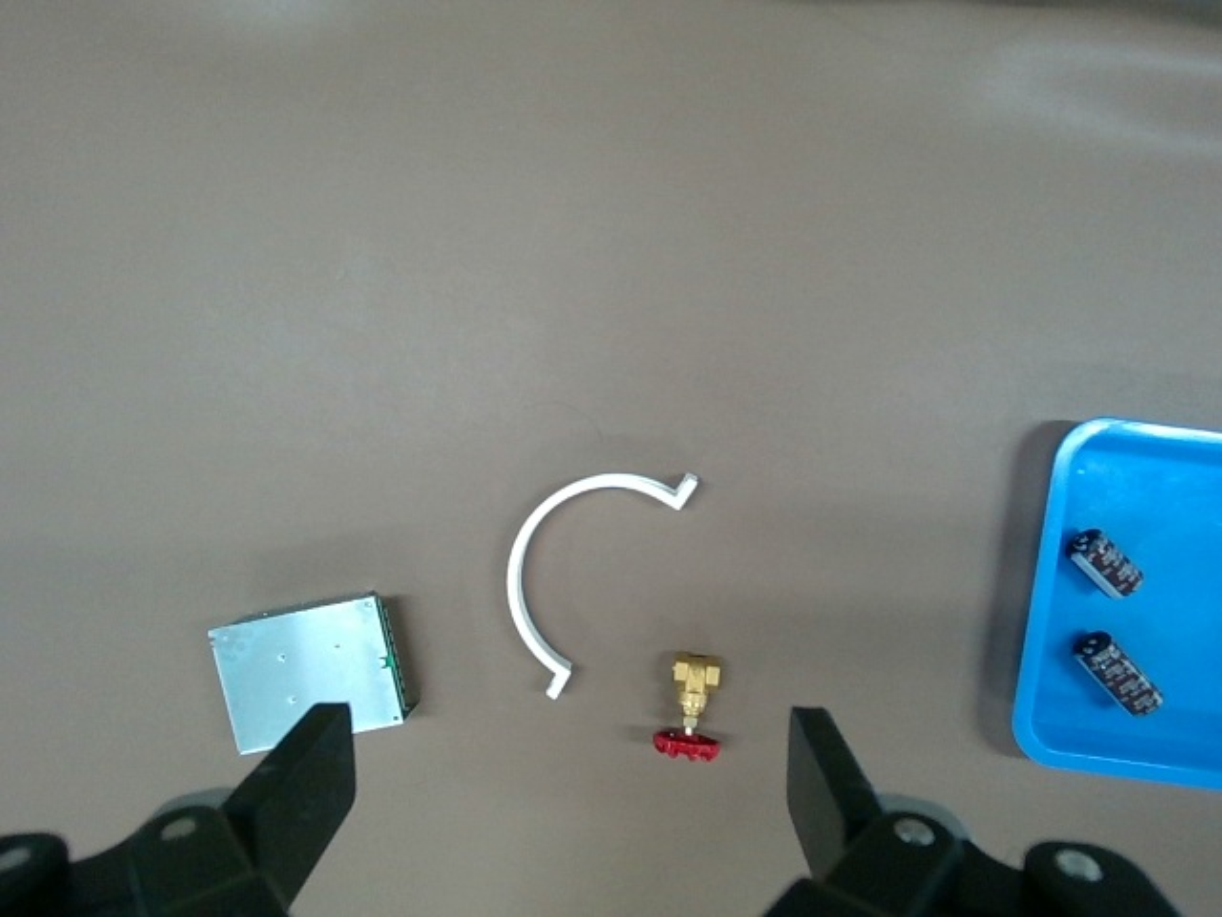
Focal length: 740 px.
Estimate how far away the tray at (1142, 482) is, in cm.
54.7
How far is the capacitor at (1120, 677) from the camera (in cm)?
51.6
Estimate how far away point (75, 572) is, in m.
0.583
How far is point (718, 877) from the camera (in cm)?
58.5
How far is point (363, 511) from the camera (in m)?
0.578
